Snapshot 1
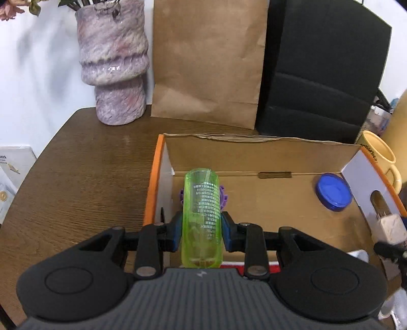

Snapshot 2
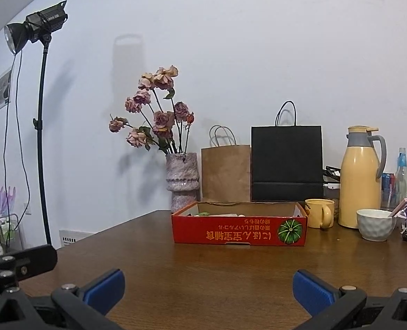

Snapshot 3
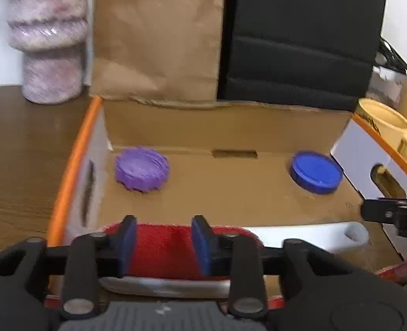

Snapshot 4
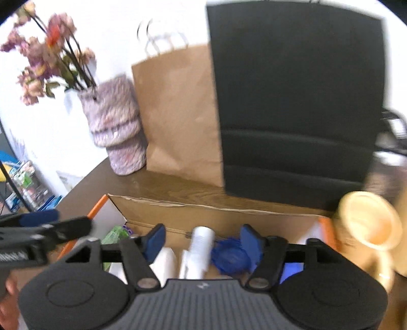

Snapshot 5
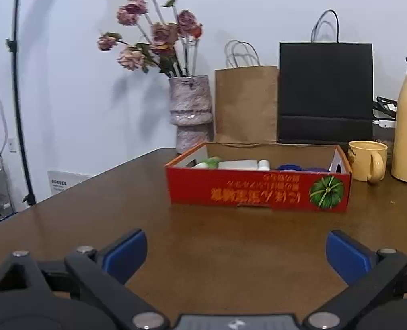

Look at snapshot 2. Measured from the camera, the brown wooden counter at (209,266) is 18.4 inches away.
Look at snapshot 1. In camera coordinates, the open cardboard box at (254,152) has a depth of 9.5 inches.
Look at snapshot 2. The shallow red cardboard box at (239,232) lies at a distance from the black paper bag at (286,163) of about 15.0 inches.
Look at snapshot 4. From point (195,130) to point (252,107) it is 4.9 inches.
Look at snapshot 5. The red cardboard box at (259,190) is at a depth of 19.5 inches.
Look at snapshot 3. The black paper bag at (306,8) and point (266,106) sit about 6.9 inches from each other.
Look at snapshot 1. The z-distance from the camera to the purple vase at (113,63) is 9.7 inches.
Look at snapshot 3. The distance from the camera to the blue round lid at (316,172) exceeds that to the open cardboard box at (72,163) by 5.4 inches.
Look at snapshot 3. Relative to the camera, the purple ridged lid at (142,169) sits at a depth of 10.9 inches.
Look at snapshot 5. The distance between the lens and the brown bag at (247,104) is 33.2 inches.
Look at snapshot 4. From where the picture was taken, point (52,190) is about 52.3 inches away.
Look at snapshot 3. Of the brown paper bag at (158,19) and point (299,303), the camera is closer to point (299,303).
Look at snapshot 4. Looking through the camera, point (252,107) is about 9.5 inches away.
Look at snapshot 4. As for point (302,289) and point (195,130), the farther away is point (195,130).
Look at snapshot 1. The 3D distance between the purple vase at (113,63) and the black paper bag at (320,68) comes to 13.6 inches.
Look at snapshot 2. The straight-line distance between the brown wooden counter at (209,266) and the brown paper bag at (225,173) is 21.2 inches.
